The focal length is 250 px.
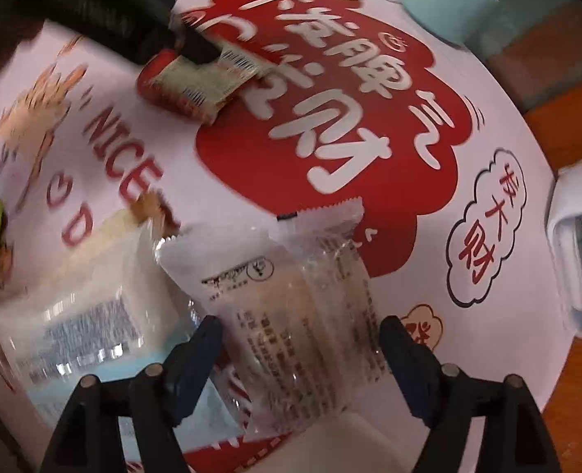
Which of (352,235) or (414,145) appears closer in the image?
(352,235)

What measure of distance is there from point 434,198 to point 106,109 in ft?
0.892

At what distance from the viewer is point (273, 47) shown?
0.169 m

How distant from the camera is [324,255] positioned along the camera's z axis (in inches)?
4.21

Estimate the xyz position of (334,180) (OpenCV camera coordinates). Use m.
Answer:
(0.028, -0.037, 0.161)

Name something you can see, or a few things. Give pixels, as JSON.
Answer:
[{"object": "clear wrapped snack", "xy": [299, 322]}]

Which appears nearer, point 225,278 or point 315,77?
point 225,278

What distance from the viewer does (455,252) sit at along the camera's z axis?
0.172 meters

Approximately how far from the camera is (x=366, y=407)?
0.144 m

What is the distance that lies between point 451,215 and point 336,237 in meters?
0.125

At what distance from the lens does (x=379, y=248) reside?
0.524ft

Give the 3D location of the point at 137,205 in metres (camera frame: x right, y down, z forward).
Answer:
(-0.093, -0.020, 0.131)

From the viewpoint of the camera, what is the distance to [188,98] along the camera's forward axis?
136 millimetres

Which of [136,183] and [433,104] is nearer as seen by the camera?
[136,183]

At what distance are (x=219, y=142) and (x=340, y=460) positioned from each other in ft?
0.781

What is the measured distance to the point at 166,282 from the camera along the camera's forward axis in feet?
0.367

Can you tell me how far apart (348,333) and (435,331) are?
0.107 meters

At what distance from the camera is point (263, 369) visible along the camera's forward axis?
0.300ft
